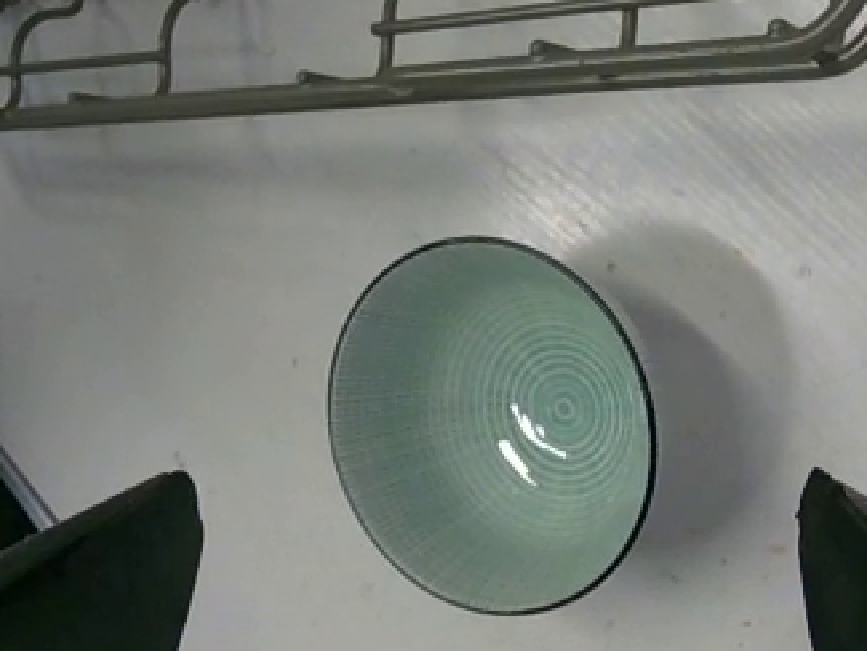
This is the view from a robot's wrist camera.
Q1. How wide is the teal bowl seen at (489, 404) where the fingers would close on it in mm?
A1. 102 mm

Q2. What's the camera depth reading for the teal bowl seen at (489, 404) in mm?
A2. 355 mm

